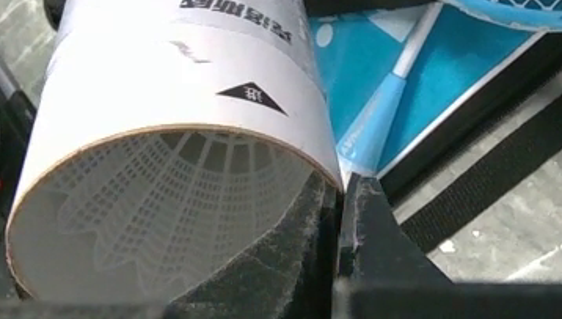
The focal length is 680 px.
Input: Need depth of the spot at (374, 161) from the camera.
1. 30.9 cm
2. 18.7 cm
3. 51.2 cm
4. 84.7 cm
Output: 1.
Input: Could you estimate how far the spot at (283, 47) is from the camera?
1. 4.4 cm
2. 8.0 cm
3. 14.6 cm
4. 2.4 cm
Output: 3.
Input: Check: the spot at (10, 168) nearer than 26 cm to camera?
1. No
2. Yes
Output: 1.
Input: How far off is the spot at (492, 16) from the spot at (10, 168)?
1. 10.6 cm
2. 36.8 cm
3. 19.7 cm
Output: 2.
